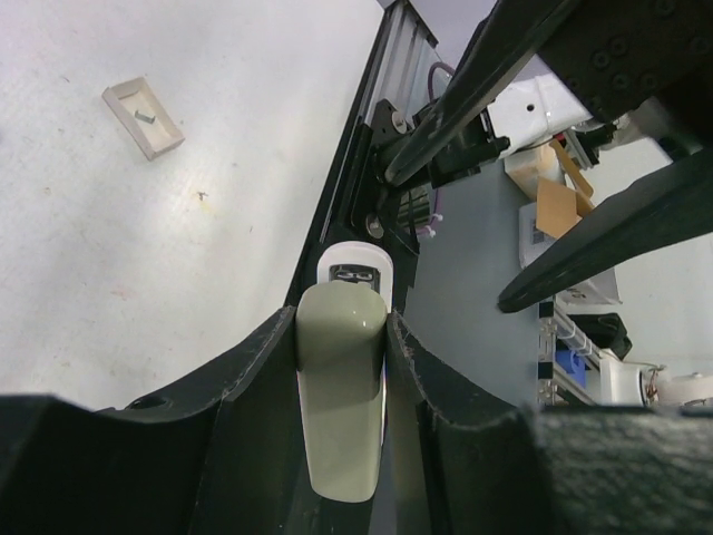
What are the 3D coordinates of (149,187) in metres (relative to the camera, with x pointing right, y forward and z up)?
(-0.151, 0.322, 0.063)

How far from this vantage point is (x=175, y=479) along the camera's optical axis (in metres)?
0.030

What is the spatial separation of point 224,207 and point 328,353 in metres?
0.291

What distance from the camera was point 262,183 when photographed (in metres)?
0.399

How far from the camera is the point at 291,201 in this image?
1.381 ft

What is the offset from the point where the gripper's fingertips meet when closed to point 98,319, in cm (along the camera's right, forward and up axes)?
(-16.0, 13.2, -1.3)

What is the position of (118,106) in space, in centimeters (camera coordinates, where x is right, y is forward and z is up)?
(-16.8, 31.0, 11.9)

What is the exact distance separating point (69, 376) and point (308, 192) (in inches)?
10.23

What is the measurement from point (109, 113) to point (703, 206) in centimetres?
34.5

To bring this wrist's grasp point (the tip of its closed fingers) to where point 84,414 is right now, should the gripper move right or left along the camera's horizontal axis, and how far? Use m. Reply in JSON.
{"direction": "left", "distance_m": 0.016}

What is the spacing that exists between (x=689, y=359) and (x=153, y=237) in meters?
2.342

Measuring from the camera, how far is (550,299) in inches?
32.93

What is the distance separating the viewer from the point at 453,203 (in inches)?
25.78

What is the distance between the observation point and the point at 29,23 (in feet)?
0.927

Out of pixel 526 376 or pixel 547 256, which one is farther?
pixel 526 376

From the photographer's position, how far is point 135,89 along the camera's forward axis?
12.65 inches

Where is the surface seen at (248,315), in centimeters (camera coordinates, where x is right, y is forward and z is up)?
(-8.7, 36.4, -3.6)

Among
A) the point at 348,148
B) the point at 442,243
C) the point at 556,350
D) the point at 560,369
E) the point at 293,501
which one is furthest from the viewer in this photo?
the point at 556,350

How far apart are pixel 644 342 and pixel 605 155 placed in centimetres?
101.8

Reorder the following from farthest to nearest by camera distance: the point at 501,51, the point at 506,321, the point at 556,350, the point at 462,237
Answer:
the point at 556,350 → the point at 506,321 → the point at 462,237 → the point at 501,51

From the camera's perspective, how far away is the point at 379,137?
1.718ft

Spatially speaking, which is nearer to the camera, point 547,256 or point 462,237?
point 547,256

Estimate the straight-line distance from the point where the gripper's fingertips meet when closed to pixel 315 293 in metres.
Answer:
0.019

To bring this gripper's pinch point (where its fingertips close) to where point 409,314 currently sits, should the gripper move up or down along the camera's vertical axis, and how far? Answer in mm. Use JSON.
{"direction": "down", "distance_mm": 34}

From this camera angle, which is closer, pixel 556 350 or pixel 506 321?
pixel 506 321

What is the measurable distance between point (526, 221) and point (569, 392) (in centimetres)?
32.8

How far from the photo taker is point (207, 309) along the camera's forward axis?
33.8cm
